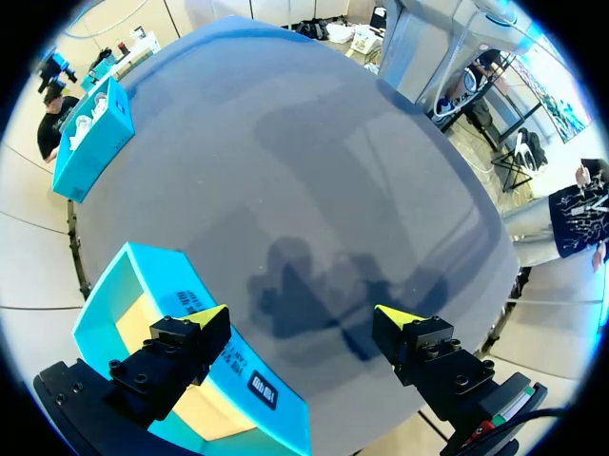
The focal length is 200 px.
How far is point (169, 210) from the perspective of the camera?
332 mm

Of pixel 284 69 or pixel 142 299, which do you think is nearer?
pixel 142 299

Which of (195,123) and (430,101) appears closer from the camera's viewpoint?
(195,123)

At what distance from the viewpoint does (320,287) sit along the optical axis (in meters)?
0.315

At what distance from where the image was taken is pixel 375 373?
287 millimetres

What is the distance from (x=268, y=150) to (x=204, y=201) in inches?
6.09

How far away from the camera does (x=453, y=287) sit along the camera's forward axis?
318 millimetres

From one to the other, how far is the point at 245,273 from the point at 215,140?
0.278 meters

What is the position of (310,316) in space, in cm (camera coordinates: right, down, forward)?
(1.3, 13.6, 30.6)

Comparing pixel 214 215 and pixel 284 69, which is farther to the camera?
pixel 284 69

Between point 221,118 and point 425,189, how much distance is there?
0.467 m

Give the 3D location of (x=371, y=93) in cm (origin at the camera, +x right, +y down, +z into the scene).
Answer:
(17.2, -34.9, 39.4)

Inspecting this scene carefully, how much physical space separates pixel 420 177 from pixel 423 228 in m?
0.110

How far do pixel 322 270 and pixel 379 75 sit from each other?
0.922 meters

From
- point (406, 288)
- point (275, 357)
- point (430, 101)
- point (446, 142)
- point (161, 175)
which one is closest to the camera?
point (275, 357)

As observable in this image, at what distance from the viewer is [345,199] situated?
342 millimetres

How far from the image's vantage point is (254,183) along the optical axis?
34.3 centimetres

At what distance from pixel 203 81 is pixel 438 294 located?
0.785 meters

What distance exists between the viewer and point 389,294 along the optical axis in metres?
0.315

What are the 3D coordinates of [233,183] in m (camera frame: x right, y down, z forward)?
(-0.125, -0.089, 0.343)

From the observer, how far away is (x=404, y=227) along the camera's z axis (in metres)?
0.336

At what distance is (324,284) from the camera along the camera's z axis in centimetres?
31.6

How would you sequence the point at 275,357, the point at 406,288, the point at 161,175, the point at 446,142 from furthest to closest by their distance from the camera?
the point at 446,142
the point at 161,175
the point at 406,288
the point at 275,357
